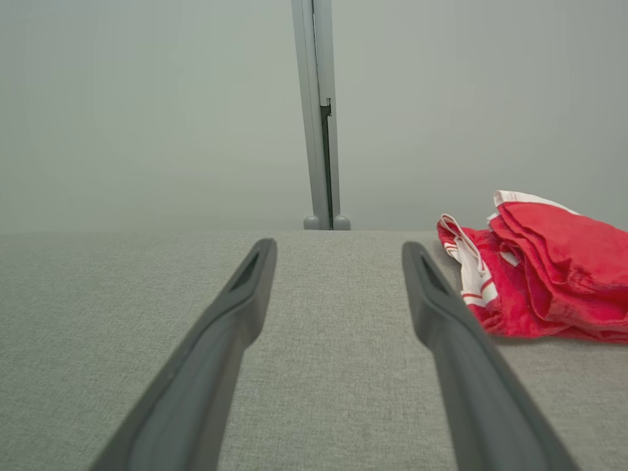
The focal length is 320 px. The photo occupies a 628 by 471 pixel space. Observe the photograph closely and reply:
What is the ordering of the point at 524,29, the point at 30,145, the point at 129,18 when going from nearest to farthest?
the point at 524,29, the point at 129,18, the point at 30,145

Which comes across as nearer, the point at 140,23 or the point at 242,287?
the point at 242,287

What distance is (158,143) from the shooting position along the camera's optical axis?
2.427ft

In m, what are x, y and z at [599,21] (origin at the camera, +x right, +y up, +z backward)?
(0.476, 0.358, -0.471)

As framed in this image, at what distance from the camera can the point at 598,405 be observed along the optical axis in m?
0.200

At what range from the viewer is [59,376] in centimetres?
26.8

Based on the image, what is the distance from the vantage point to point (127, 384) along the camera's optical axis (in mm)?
256

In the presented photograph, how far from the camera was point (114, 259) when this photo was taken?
430mm

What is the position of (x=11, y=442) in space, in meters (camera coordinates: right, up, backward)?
(-0.208, -0.143, -0.226)

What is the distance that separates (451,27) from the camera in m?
0.522

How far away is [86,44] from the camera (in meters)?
0.659

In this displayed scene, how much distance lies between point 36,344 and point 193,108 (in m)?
0.527

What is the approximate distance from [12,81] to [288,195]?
0.655 meters

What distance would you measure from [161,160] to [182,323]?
56.8 cm

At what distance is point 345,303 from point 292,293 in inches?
2.20

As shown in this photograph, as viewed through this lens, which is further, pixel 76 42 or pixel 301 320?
pixel 76 42

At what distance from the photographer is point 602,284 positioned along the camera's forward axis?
8.83 inches

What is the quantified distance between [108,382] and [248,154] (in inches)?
21.24

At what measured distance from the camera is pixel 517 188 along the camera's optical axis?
2.081ft

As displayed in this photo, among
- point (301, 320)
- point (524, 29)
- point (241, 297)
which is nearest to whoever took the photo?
point (241, 297)

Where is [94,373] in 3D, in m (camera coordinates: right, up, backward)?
(-0.175, -0.110, -0.267)

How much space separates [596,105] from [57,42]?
106.3 centimetres

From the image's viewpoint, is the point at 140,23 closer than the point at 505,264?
No
